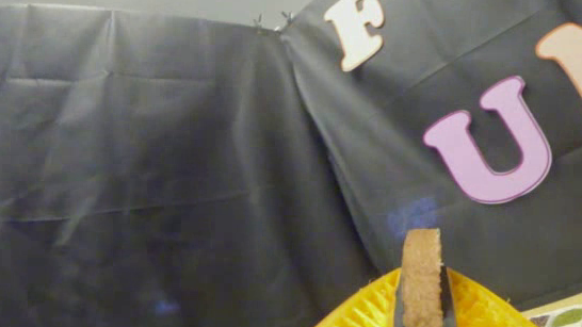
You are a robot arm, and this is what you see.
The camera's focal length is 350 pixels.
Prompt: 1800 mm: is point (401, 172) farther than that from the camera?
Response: No

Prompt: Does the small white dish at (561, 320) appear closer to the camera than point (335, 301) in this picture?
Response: Yes

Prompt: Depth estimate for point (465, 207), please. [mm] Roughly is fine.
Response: Approximately 863 mm

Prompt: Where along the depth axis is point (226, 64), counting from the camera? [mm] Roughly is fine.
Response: Approximately 1183 mm

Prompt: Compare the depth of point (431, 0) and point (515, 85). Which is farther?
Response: Point (431, 0)

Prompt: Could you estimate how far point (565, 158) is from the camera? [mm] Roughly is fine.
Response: Approximately 646 mm

